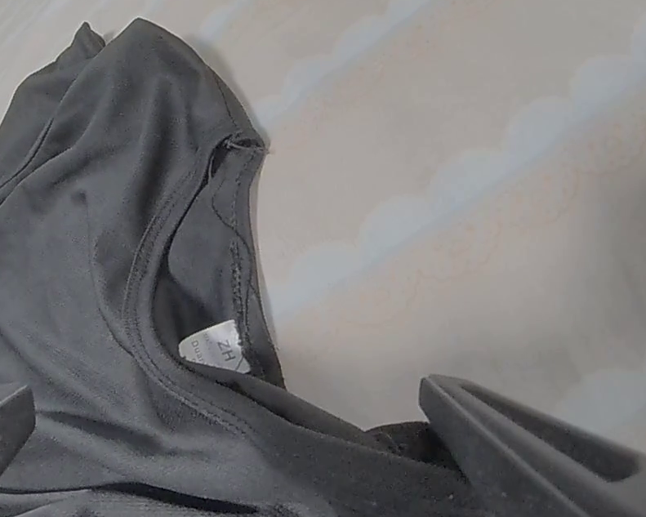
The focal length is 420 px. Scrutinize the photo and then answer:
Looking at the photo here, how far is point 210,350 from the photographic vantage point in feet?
0.517

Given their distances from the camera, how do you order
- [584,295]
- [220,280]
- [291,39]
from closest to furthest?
[584,295] < [220,280] < [291,39]

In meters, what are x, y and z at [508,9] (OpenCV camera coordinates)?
(0.076, -0.090, 0.143)

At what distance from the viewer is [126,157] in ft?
0.635

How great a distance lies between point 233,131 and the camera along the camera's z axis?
173 millimetres

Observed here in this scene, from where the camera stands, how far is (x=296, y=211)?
161 mm

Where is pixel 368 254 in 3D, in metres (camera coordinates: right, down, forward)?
(0.015, -0.001, 0.146)

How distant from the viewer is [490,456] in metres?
0.079

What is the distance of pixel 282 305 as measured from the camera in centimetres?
15.5

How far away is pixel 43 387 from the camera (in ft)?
0.560

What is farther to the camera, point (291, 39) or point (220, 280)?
point (291, 39)

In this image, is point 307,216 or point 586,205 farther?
point 307,216

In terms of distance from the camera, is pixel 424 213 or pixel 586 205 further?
pixel 424 213

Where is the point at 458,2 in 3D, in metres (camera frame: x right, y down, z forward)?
(0.060, -0.099, 0.153)

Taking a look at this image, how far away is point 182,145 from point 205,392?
0.110 meters

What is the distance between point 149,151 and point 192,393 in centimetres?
11.6

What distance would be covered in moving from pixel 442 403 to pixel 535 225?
0.064 m

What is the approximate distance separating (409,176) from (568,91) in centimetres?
6.1

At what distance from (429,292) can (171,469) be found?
0.341 feet

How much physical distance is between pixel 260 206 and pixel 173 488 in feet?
0.360

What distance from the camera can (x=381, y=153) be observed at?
153 millimetres

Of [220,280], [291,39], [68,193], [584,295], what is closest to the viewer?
[584,295]

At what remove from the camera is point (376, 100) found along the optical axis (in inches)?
6.23
